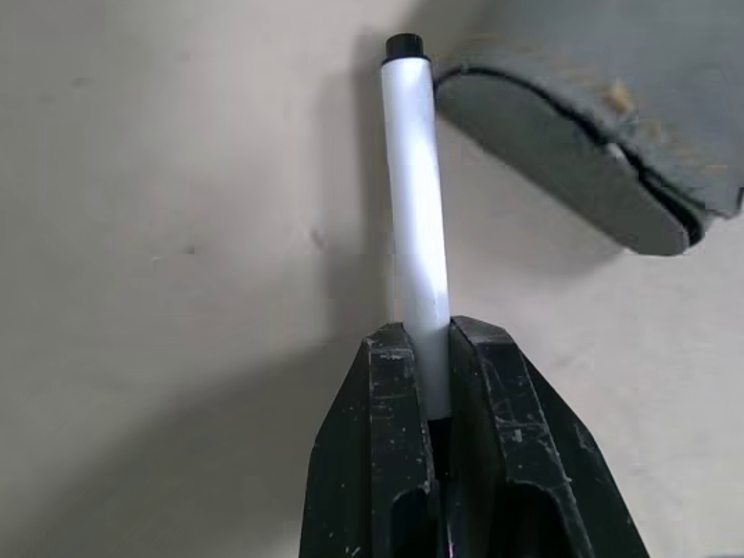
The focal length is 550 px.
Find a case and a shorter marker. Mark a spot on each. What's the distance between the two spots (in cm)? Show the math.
Case: at (621, 95), depth ≈ 9.0 cm
Shorter marker: at (414, 221), depth ≈ 9.7 cm
Offset in the image plane ≈ 4.0 cm
Depth offset = 9.7 − 9.0 = 0.7 cm
Distance = √(offset in the image plane² + depth offset²) = √(4.0² + 0.7²) = 4.1 cm
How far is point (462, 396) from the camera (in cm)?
8.0
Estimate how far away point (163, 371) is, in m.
0.11
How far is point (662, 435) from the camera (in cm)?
13.0
